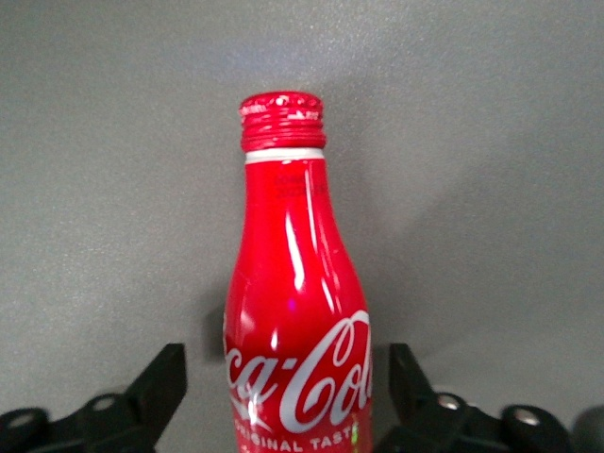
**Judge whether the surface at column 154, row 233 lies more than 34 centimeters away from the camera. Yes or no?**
No.

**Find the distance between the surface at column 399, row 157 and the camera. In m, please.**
0.149 meters.

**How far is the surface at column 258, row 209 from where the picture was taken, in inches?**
4.5 inches.

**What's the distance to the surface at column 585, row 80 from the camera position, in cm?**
14.7 centimeters.

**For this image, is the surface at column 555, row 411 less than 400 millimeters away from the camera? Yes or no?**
Yes.

